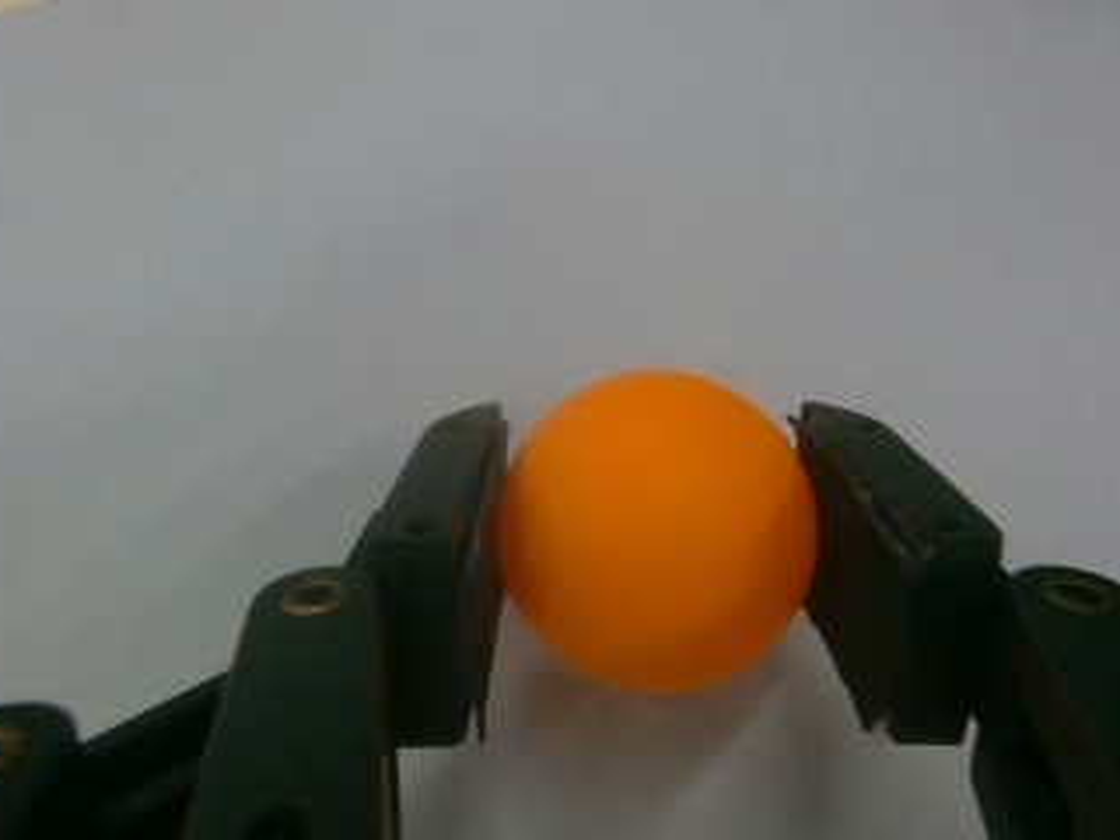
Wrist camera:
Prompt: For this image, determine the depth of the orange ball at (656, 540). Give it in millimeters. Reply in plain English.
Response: From the viewpoint of this photo, the orange ball at (656, 540) is 72 millimeters away.

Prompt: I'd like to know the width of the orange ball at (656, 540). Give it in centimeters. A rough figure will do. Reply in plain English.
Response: For the orange ball at (656, 540), the width is 3 centimeters.

